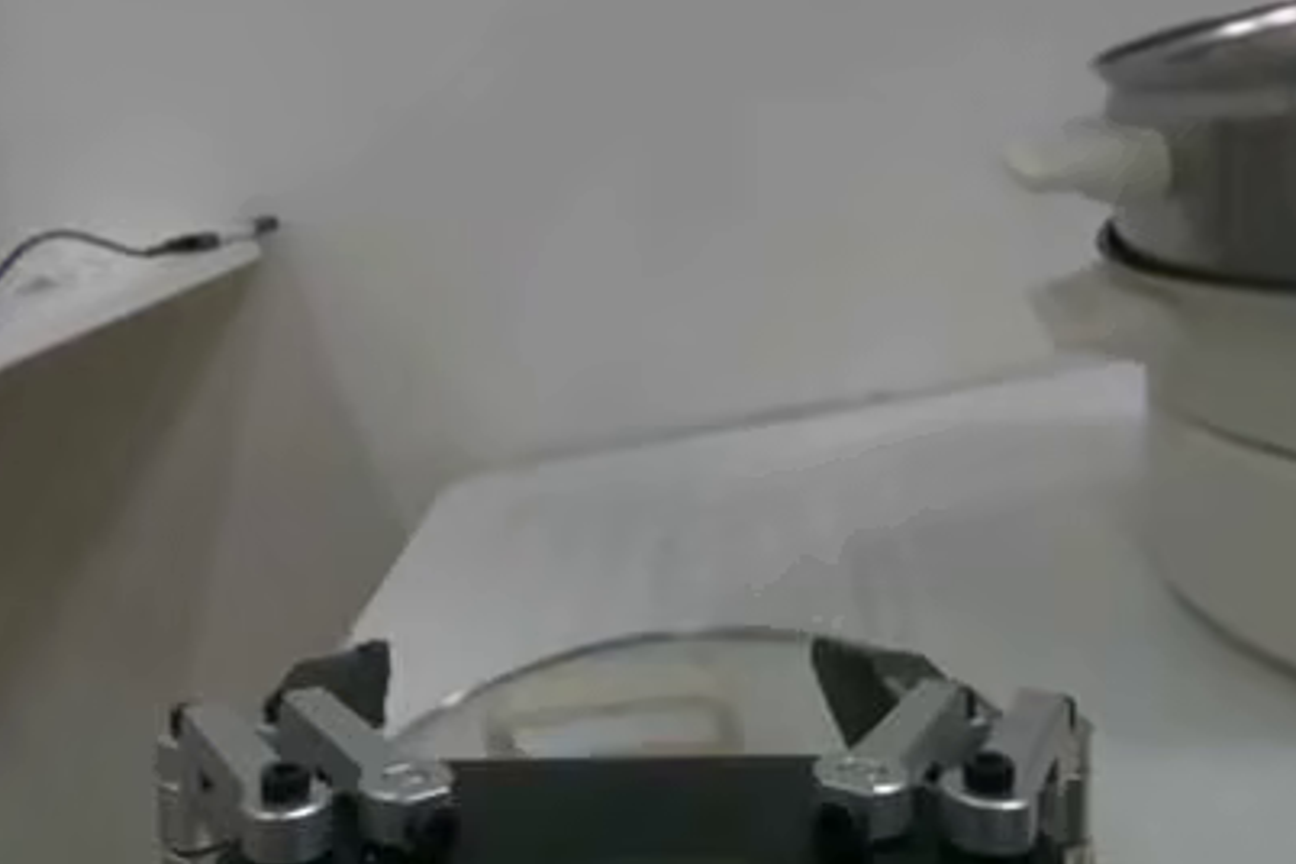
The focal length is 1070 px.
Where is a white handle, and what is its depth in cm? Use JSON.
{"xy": [1100, 159], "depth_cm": 36.3}
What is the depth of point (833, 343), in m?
0.750
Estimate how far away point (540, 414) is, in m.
0.796
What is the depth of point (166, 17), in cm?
73.9
